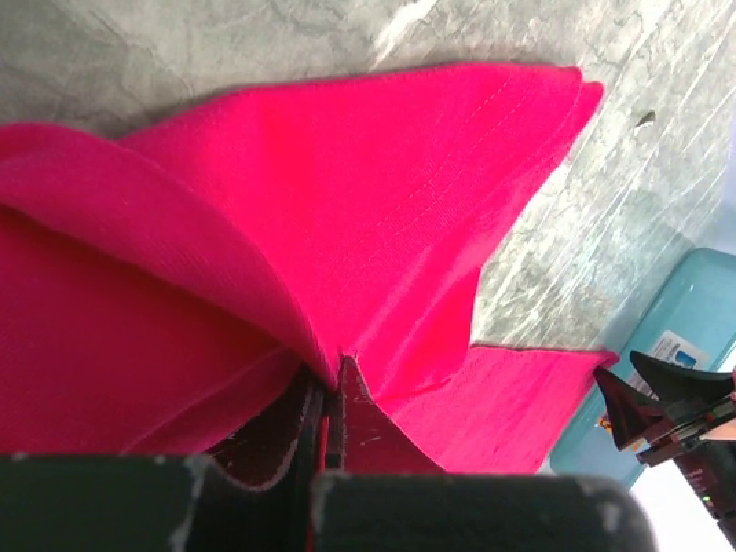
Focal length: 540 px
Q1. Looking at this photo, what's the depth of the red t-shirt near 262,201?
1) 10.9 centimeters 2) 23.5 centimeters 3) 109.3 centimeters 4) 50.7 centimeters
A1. 1

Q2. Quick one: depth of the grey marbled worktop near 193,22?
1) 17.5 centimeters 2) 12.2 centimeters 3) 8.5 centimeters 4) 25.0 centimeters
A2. 3

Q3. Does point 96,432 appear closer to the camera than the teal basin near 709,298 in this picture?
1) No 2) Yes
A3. 2

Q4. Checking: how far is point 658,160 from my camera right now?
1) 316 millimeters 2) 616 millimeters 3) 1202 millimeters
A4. 1

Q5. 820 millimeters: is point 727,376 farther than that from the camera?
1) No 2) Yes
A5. 1

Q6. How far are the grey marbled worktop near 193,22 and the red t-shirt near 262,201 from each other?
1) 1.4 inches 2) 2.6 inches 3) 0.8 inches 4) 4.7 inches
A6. 1

